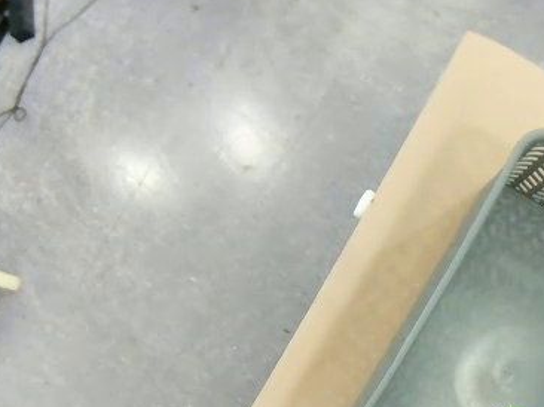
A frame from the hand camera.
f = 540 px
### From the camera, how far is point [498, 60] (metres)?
around 0.44 meters

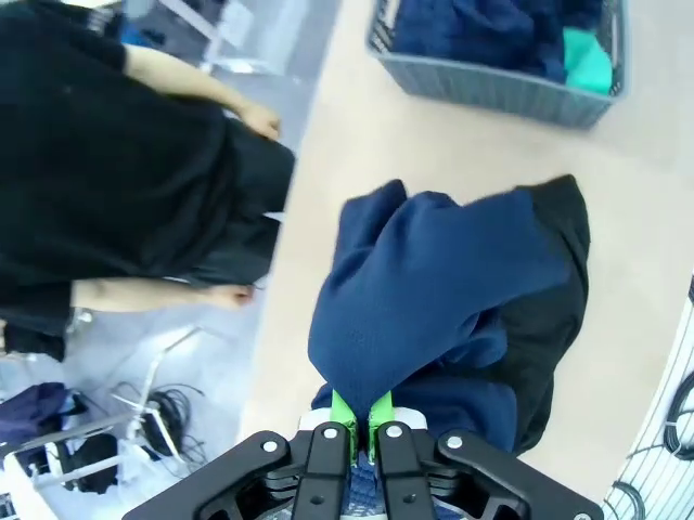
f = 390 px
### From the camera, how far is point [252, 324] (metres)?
around 1.63 meters

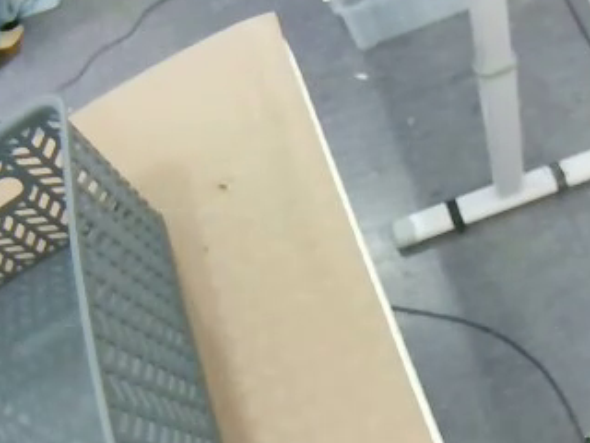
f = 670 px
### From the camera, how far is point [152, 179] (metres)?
around 0.48 meters

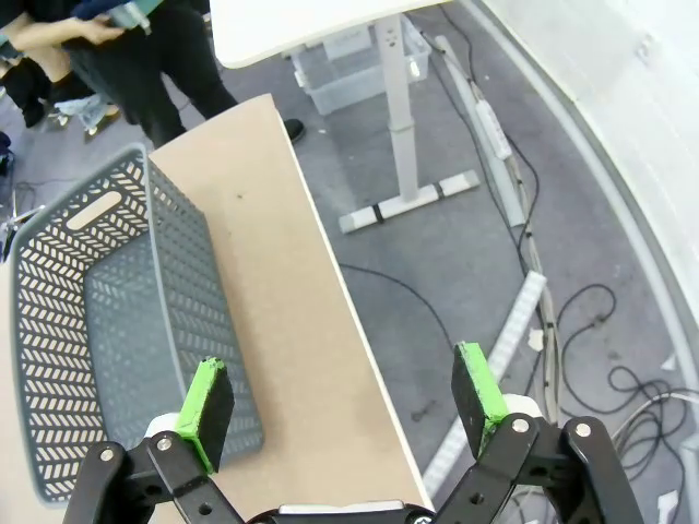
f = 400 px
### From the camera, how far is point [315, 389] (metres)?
around 0.35 meters

